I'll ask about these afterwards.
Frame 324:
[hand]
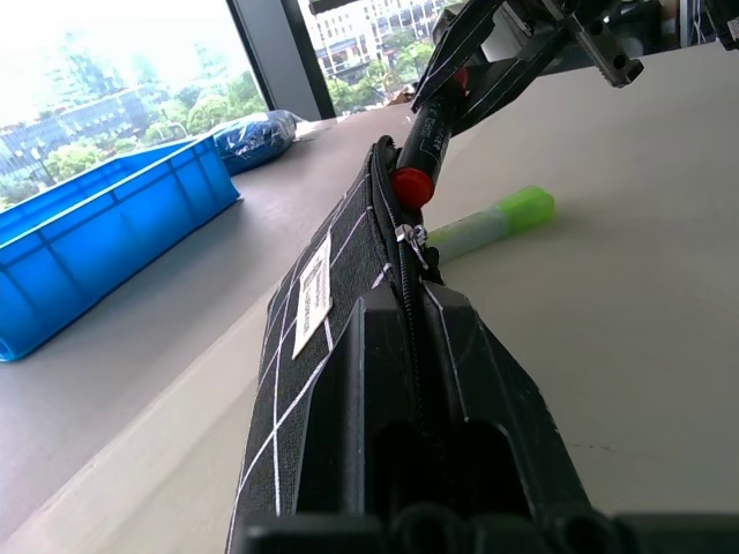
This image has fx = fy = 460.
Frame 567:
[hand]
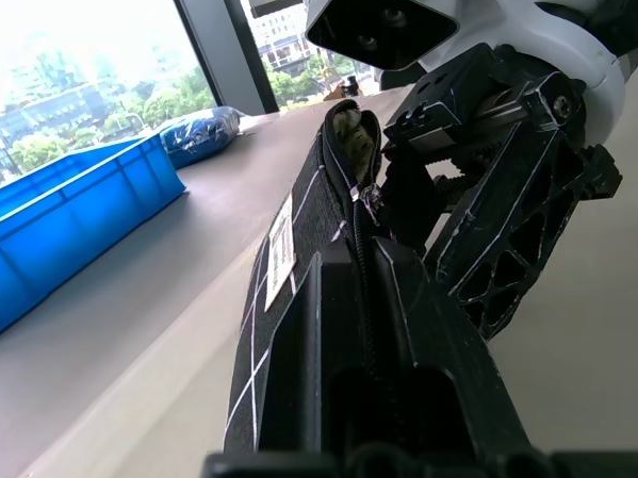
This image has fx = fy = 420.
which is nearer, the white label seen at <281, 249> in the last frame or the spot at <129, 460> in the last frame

The white label seen at <281, 249> in the last frame is closer to the camera.

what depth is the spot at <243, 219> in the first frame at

Close to 491 millimeters.

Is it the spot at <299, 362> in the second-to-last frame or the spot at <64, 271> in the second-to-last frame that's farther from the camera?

The spot at <64, 271> in the second-to-last frame is further away.

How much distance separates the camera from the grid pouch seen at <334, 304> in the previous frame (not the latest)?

145 millimeters from the camera.

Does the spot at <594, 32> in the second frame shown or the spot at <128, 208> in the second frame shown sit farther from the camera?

The more distant is the spot at <128, 208> in the second frame shown.

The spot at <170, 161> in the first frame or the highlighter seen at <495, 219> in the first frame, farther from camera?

I think the spot at <170, 161> in the first frame.

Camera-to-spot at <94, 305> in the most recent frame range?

About 361 millimeters.

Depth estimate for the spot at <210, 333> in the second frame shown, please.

I'd say 268 millimeters.

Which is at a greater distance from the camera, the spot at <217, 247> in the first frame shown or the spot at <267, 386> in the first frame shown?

The spot at <217, 247> in the first frame shown, I'd say.

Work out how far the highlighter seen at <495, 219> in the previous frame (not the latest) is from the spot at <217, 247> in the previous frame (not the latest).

I'd say 280 millimeters.

